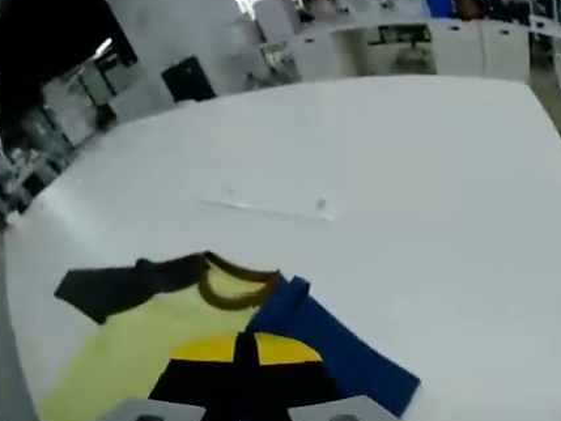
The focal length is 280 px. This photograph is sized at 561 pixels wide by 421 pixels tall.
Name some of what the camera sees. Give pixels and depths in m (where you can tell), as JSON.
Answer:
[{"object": "thin pale strip", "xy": [266, 207], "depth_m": 0.482}, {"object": "blue sleeve", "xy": [338, 348]}]

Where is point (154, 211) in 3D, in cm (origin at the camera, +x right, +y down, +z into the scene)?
(-29.4, 0.1, 60.7)

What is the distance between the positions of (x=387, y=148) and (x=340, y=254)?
0.252 metres

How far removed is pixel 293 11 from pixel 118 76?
4.491m

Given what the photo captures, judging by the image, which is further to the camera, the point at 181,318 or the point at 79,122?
the point at 79,122

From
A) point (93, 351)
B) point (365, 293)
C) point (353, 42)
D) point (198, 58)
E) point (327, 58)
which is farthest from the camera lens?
point (198, 58)

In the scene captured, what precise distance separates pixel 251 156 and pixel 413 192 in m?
0.379

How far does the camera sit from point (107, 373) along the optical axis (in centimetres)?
30.6

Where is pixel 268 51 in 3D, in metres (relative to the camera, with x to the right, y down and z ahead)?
(-0.094, -1.912, 2.958)

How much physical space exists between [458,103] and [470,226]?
386 mm

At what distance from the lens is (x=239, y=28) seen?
2153 mm

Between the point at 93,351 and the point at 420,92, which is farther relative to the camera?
the point at 420,92

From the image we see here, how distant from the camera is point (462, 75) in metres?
1.537

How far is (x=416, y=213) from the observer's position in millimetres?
363

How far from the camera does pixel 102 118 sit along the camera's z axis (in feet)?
16.278

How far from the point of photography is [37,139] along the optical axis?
3.902 metres

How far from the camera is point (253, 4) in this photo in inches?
75.78

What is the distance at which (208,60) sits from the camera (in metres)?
2.538
